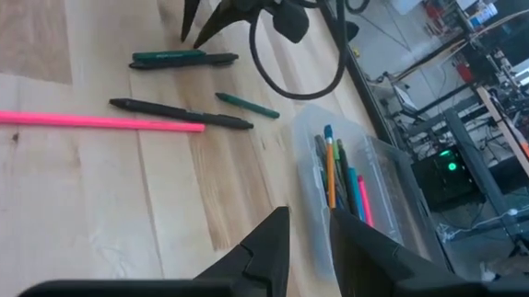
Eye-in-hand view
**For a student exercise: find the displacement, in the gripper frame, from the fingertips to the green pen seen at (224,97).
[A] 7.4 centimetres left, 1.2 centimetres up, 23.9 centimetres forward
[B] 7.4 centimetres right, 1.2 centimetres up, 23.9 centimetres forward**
[A] 7.4 centimetres left, 1.2 centimetres up, 23.9 centimetres forward

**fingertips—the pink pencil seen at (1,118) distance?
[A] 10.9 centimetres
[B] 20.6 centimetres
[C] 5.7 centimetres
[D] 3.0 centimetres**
[B] 20.6 centimetres

